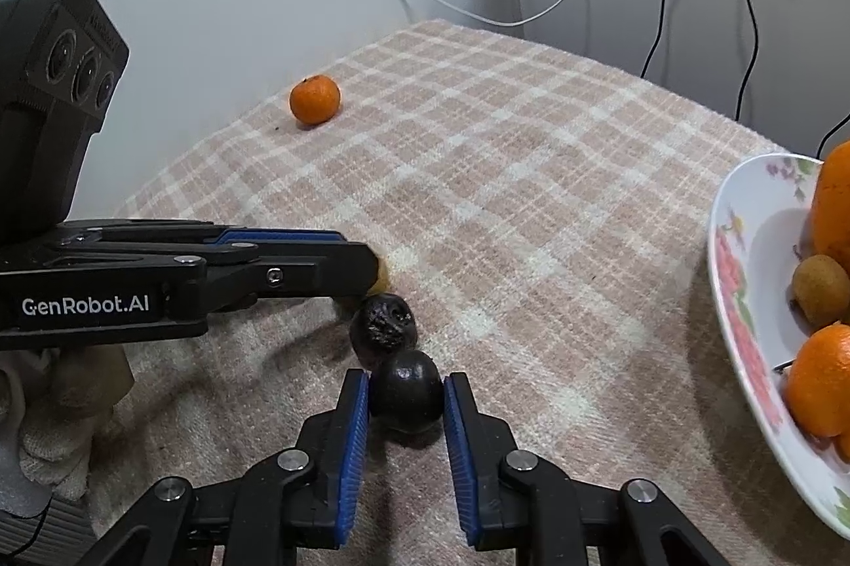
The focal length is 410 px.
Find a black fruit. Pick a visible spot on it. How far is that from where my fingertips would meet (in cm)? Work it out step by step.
Where the fingertips would meet: pixel (404, 393), depth ≈ 12.9 cm
Black fruit: pixel (405, 400), depth ≈ 11.7 cm
Forward = object depth - fingertip depth = 11.7 - 12.9 = -1.2 cm
Right of the fingertips ≈ 0.0 cm
Down from the fingertips ≈ -0.1 cm
Distance = √(forward² + right² + down²) = √((-1.2)² + 0.0² + (-0.1)²) = 1.2 cm
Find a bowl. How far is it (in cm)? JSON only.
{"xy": [738, 340], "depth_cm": 8.9}
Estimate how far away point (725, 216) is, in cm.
11.5
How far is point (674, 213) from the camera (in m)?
0.16
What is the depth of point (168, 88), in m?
0.28
